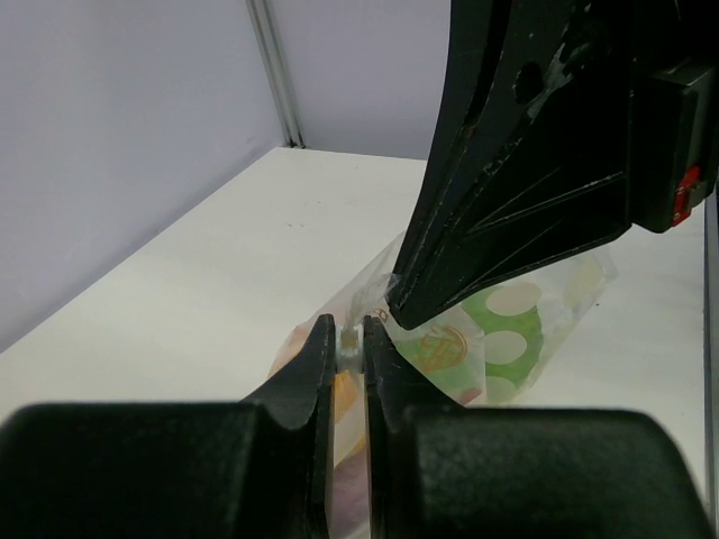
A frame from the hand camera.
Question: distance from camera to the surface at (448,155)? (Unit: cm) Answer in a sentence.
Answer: The camera sees the surface at (448,155) at a depth of 12.8 centimetres.

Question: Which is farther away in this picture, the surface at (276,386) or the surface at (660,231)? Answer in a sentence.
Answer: Seen from the camera, of the surface at (276,386) and the surface at (660,231) the further one is the surface at (660,231).

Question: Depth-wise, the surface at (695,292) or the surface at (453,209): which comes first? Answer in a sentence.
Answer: From the camera's viewpoint, the closer of the surface at (695,292) and the surface at (453,209) is the surface at (453,209).

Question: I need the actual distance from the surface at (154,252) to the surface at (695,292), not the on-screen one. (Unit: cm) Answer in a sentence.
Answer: The surface at (154,252) and the surface at (695,292) are 67.4 centimetres apart.

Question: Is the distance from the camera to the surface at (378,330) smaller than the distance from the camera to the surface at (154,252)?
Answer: Yes.

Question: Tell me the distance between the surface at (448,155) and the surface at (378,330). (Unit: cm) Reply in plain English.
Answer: Straight-line distance, the surface at (448,155) to the surface at (378,330): 5.6 centimetres.

